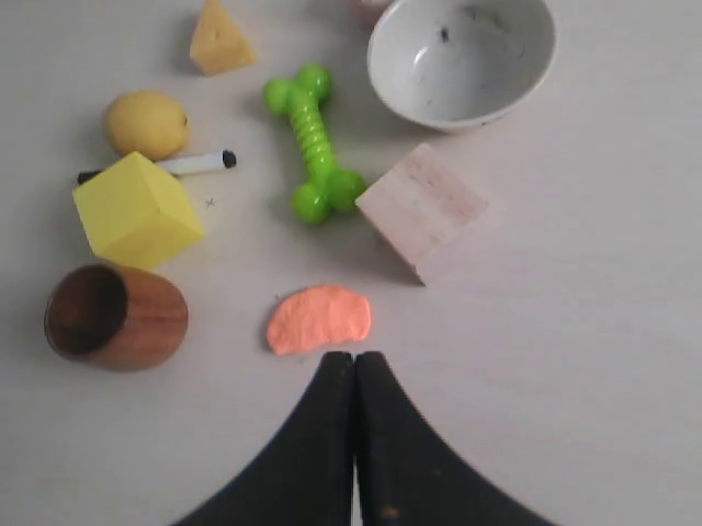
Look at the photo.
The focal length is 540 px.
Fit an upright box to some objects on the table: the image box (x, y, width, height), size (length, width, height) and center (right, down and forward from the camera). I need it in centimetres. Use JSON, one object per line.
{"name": "wooden block", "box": [356, 145, 131, 140], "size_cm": [6.3, 5.9, 6.2], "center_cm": [5.1, -2.7, 36.1]}
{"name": "brown cup", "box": [44, 264, 145, 107], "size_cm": [7.5, 6.6, 8.0], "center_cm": [-16.1, 4.2, 39.2]}
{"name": "yellow toy lemon", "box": [103, 90, 86, 71], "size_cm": [5.7, 4.9, 5.6], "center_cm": [-16.4, -10.9, 45.1]}

